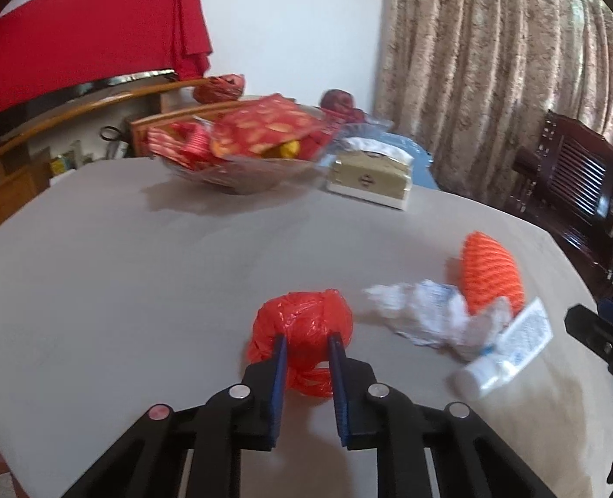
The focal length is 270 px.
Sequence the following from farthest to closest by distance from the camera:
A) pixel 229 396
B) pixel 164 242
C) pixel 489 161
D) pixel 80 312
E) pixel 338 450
pixel 489 161 > pixel 164 242 > pixel 80 312 > pixel 338 450 > pixel 229 396

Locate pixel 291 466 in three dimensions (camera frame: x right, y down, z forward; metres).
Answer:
(-0.009, 0.119, 0.111)

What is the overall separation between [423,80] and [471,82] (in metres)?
0.408

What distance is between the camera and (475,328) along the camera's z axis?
161mm

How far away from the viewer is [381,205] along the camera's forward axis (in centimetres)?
37.9

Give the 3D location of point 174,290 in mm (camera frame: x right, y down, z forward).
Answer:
(-119, 35, 217)

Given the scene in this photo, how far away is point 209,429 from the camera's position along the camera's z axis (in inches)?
2.23

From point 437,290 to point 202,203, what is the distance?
1.031 ft

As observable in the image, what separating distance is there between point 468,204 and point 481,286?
294mm

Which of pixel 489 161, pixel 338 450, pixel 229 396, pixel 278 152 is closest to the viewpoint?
pixel 229 396

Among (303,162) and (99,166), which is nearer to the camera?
(303,162)

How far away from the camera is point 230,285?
0.749 ft

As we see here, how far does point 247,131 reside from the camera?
321mm

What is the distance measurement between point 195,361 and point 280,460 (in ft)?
0.296

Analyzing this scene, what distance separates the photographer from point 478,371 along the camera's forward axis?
0.137 metres

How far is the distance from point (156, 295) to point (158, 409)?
17.2cm

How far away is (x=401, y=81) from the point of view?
1.900m

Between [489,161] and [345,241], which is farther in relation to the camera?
[489,161]

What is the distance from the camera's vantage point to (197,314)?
197mm

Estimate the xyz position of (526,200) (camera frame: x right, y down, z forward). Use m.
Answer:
(1.057, -0.264, 0.943)

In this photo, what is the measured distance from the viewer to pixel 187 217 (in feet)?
1.053

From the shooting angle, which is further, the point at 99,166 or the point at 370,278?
the point at 99,166

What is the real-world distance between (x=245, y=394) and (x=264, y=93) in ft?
6.176
